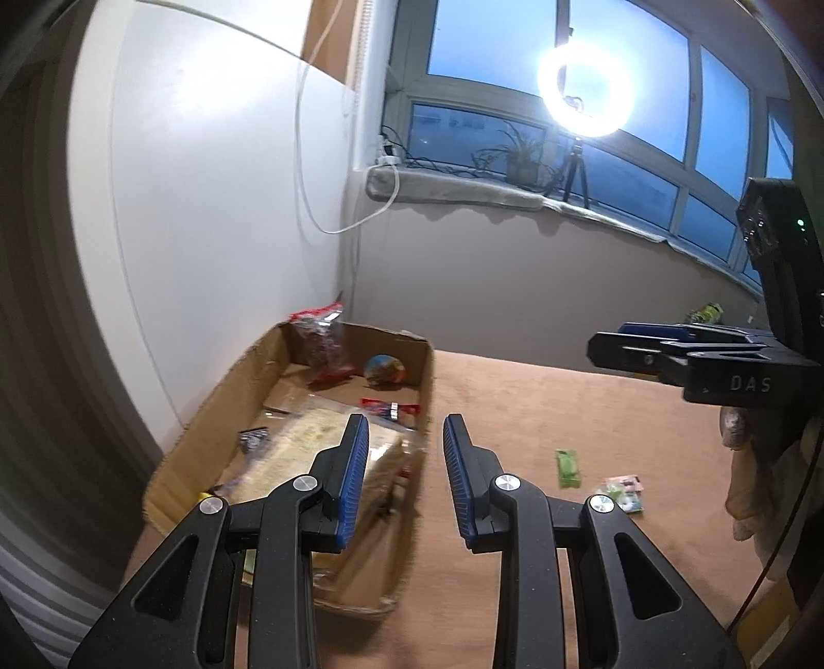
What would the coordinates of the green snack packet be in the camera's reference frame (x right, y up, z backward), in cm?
(16.6, -12.0, -27.7)
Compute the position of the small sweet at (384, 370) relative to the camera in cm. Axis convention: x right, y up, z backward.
(-2.1, -3.0, -32.5)
